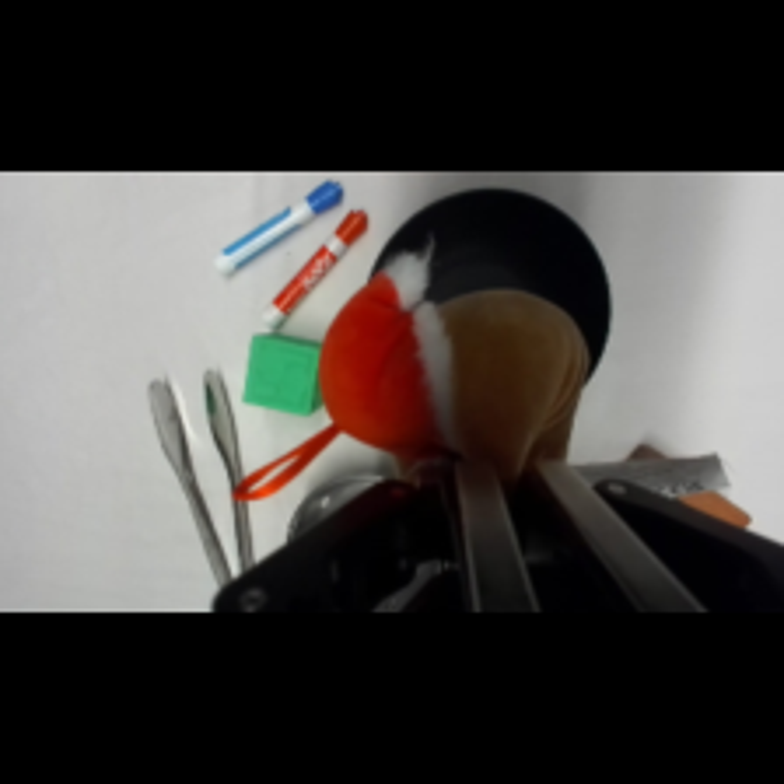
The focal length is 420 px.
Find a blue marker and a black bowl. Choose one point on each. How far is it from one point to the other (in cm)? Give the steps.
Blue marker: pixel (281, 229), depth: about 35.5 cm
Black bowl: pixel (544, 264), depth: about 34.0 cm
Gap in the image plane: about 21.7 cm
Depth gap = 35.5 - 34.0 = 1.5 cm
Total distance = sqrt(gap in the image plane^2 + depth gap^2) = sqrt(21.7^2 + 1.5^2) = 21.8 cm
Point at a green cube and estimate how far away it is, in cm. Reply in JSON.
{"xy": [281, 372], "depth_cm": 33.8}
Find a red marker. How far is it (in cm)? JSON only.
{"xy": [320, 267], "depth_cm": 35.8}
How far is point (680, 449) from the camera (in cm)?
37.1
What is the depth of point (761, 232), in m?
0.342
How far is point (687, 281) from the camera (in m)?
0.351
